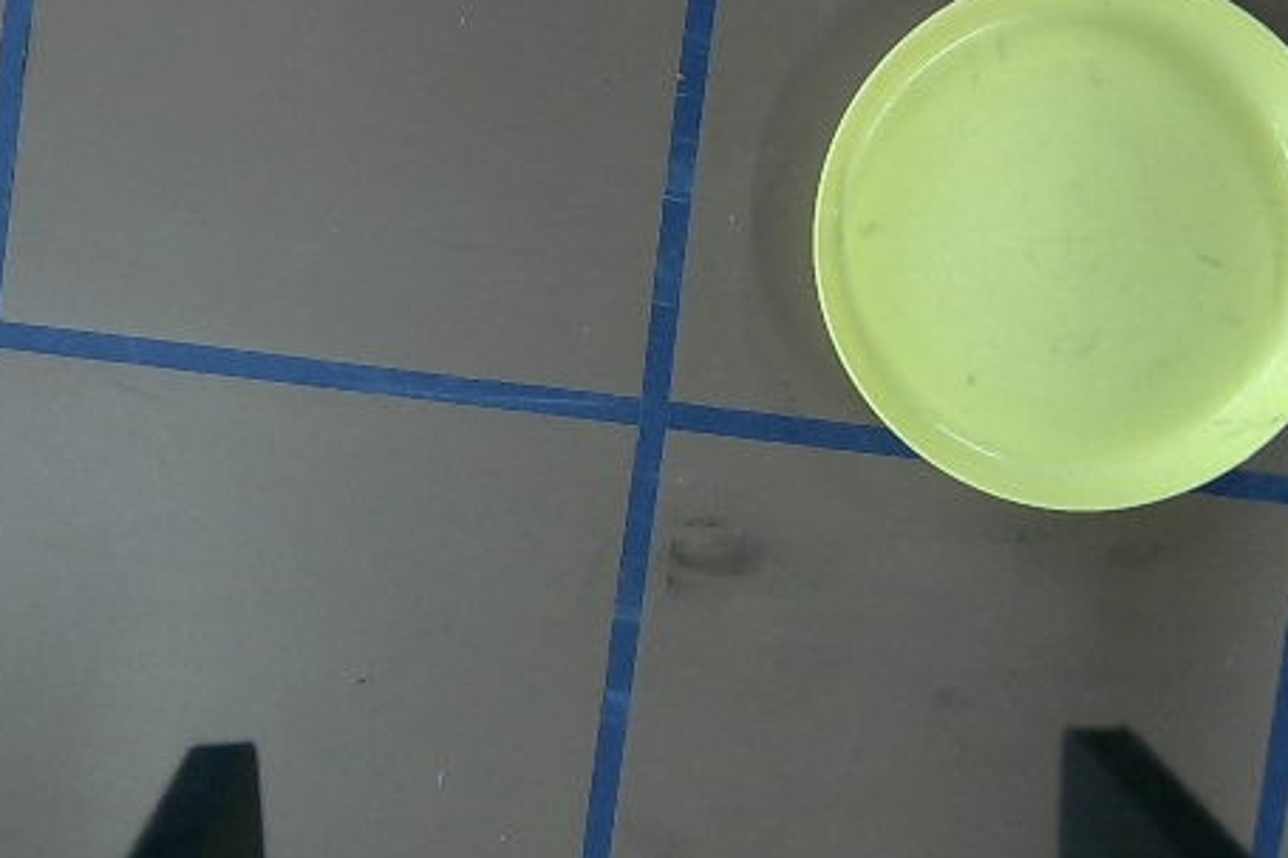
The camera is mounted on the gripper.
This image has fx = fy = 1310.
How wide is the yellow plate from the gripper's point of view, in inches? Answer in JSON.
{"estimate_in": 7.3}
